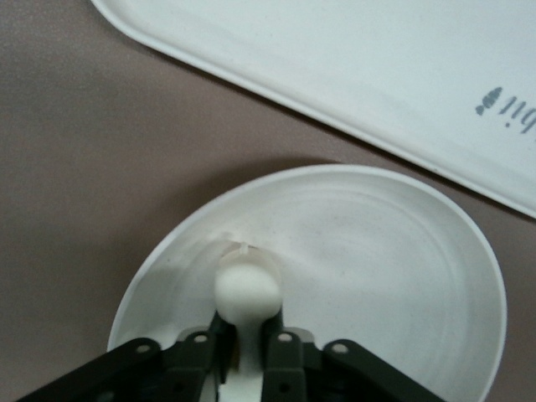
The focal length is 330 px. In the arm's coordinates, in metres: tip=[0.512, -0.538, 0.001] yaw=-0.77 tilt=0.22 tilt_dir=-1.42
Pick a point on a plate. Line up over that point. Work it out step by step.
Plate: at (394, 251)
Spot straight below the gripper: (250, 327)
Offset right in the picture ≈ 0.074 m
Offset up in the picture ≈ 0.036 m
Picture right, in the arm's axes = (cos(yaw), sin(yaw)) = (cos(-0.77), sin(-0.77)) = (0.718, -0.696)
Picture up, in the arm's axes = (-sin(yaw), cos(yaw)) = (0.696, 0.718)
Move = offset right · picture right + offset up · picture up = 0.074 · (0.718, -0.696) + 0.036 · (0.696, 0.718) = (0.078, -0.026) m
Goal = tip + move = (0.512, -0.538) + (0.078, -0.026) = (0.590, -0.564) m
Distance to move = √(0.078² + (-0.026)²) = 0.082 m
Lined up already (within 0.02 m)? 0.082 ≥ 0.02, so no
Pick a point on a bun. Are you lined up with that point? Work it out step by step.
Bun: at (247, 290)
Spot straight below the gripper: (250, 327)
Offset right in the picture ≈ -0.004 m
Offset up in the picture ≈ 0.034 m
Picture right, in the arm's axes = (cos(yaw), sin(yaw)) = (cos(-0.77), sin(-0.77)) = (0.718, -0.696)
Picture up, in the arm's axes = (-sin(yaw), cos(yaw)) = (0.696, 0.718)
Move = offset right · picture right + offset up · picture up = -0.004 · (0.718, -0.696) + 0.034 · (0.696, 0.718) = (0.021, 0.027) m
Goal = tip + move = (0.512, -0.538) + (0.021, 0.027) = (0.533, -0.511) m
Distance to move = √(0.021² + 0.027²) = 0.034 m
Lined up (within 0.02 m)? 0.034 ≥ 0.02, so no
